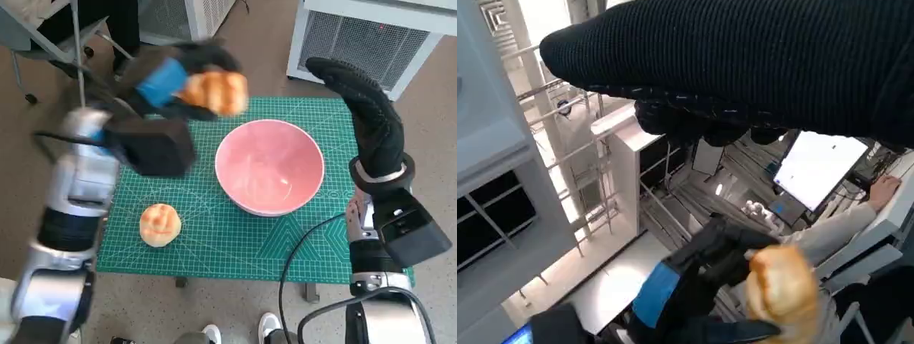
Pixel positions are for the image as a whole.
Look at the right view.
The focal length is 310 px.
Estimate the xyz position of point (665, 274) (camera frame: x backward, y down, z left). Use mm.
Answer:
(-227, 77, 15)

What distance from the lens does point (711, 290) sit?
0.245m

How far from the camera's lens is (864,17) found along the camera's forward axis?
2.42 inches

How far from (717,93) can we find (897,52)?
38 millimetres

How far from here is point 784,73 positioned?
7.1cm

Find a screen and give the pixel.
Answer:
(817, 172)

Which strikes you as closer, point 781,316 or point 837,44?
point 837,44

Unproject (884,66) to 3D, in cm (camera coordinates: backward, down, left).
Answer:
(-6.2, -2.1, -4.0)

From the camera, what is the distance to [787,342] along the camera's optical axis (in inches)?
7.90

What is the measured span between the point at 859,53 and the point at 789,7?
0.060 ft

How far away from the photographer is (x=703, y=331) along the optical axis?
217 mm

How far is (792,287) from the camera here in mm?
196

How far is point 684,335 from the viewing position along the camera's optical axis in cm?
22.1

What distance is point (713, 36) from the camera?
73 mm

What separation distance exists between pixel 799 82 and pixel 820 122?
0.037 feet

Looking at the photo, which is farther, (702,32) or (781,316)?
(781,316)

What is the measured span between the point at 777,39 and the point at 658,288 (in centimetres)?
19.6
